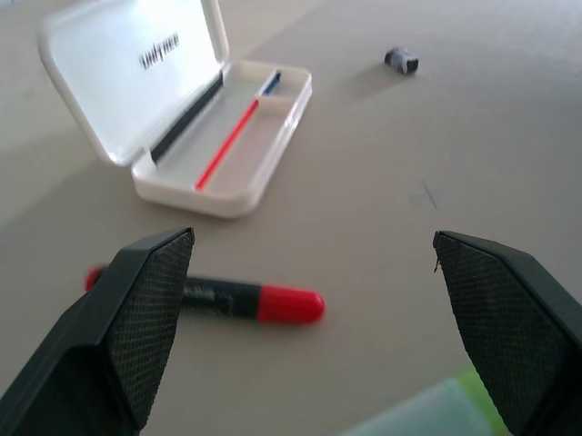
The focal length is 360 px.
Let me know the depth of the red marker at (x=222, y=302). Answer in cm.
Approximately 17.2 cm.
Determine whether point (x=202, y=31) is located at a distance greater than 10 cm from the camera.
Yes
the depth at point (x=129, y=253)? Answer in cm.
That's 7.7 cm.
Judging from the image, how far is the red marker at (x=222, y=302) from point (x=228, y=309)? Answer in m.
Roughly 0.005 m.
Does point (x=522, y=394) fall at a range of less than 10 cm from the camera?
Yes
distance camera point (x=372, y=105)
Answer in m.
That's 0.317 m.
